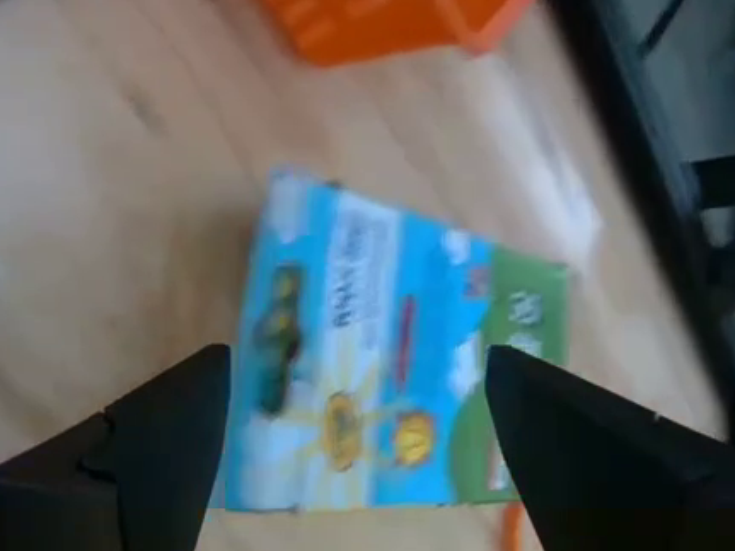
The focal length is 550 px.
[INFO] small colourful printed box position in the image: x=379, y=347
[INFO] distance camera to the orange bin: 11.9 cm
